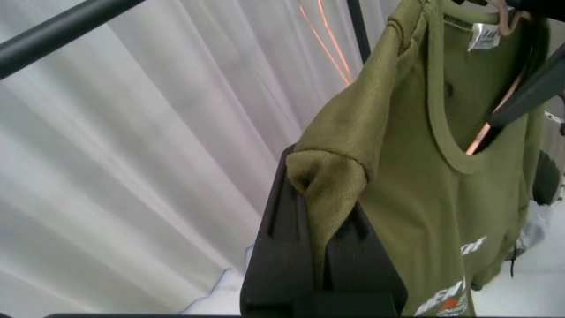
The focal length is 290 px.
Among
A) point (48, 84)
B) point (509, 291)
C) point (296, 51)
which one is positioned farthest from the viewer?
point (296, 51)

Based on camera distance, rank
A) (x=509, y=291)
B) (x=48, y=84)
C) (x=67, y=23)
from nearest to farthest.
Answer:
1. (x=67, y=23)
2. (x=48, y=84)
3. (x=509, y=291)

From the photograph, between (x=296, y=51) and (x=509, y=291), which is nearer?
(x=509, y=291)

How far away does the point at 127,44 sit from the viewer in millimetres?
828

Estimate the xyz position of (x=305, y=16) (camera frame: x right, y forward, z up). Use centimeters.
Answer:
(9.5, 113.8, 57.2)

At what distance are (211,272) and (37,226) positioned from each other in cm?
70.2

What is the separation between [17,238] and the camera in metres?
0.826

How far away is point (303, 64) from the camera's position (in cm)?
121.4

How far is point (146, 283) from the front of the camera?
116.9 cm

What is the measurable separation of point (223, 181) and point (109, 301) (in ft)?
1.971

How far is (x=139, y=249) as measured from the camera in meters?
1.083

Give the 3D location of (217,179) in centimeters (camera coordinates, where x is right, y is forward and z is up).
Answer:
(-26.0, 117.9, -8.1)

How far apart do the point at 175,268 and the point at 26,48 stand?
106.1 cm

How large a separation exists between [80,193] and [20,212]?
152 millimetres

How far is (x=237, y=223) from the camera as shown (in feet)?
4.376

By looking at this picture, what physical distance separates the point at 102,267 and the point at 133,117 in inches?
22.39

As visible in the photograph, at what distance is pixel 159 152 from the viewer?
101.2 cm

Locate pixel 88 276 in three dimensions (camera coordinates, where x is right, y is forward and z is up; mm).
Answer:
(-674, 993, -409)

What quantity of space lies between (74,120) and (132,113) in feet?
0.527

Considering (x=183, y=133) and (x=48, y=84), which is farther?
(x=183, y=133)

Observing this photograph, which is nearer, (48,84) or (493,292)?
(48,84)

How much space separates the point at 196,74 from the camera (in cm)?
97.9

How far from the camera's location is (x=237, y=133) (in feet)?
3.760
